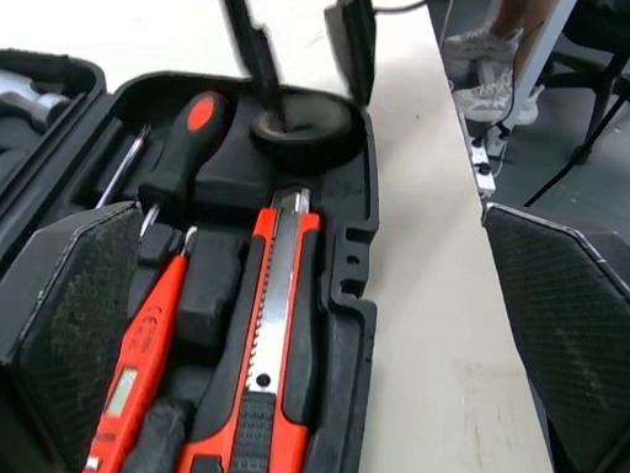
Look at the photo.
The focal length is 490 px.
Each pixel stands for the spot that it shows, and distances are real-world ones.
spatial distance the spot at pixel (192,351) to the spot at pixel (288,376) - 4.0 cm
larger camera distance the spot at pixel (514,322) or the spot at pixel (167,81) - the spot at pixel (167,81)
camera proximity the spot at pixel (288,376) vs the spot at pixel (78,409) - the spot at pixel (78,409)
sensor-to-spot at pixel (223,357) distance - 17.6 cm
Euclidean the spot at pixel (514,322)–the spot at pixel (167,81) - 24.5 cm
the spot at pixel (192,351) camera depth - 18.3 cm
